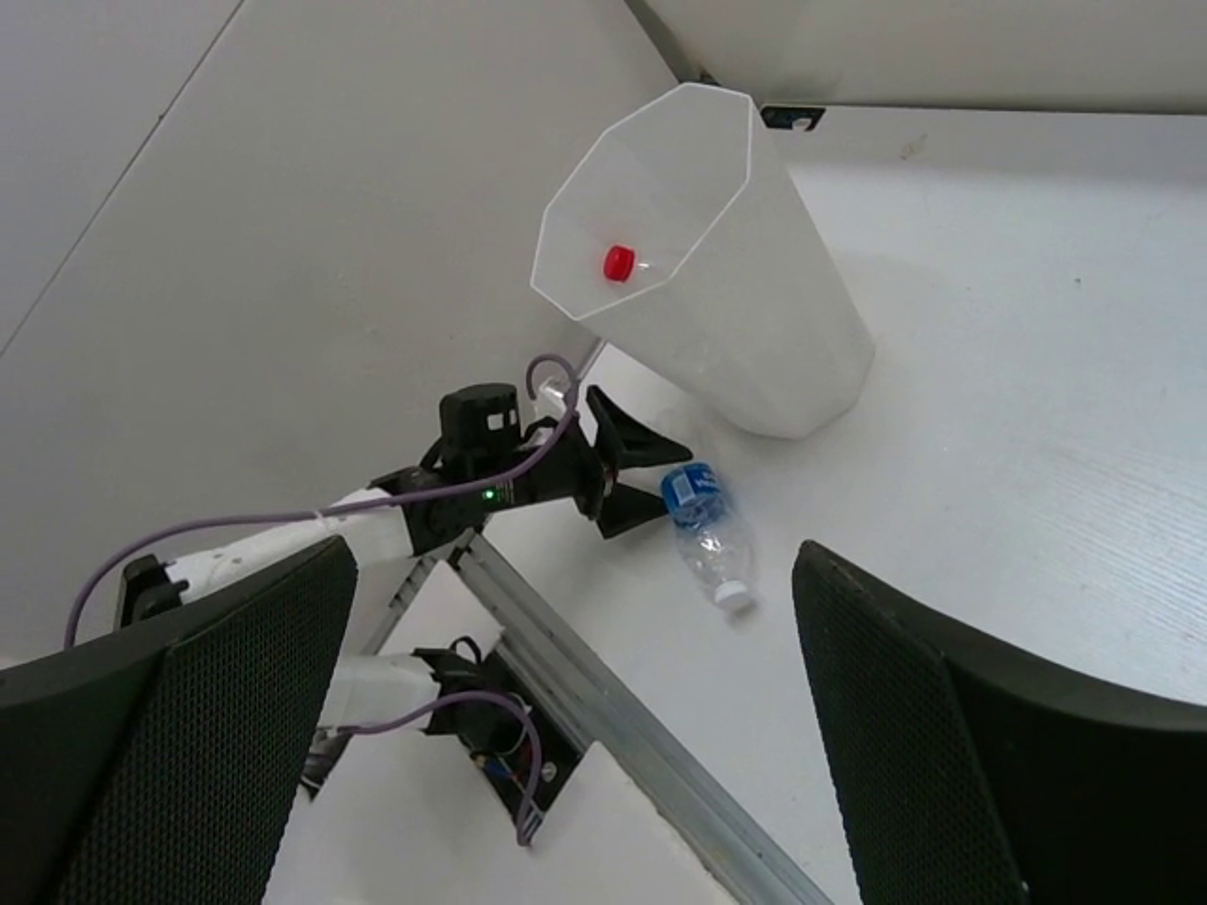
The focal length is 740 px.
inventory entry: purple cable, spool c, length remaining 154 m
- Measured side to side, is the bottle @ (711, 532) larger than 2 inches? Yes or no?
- yes
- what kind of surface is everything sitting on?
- a plain white, flat surface
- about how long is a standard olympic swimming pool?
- 50 metres
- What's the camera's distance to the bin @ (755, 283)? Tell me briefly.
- 21.9 inches, roughly.
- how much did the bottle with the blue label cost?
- can't tell from the photo
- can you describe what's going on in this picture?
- a white and black robot arm has its gripper next to a clear plastic bottle with a blue label. behind it is a tilted-looking translucent bin with a red cap visible inside. two dark textured gripper fingers stick in from the bottom of the view.
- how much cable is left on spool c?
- 154 m
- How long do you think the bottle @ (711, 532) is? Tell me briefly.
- Approximately 6.0 inches.
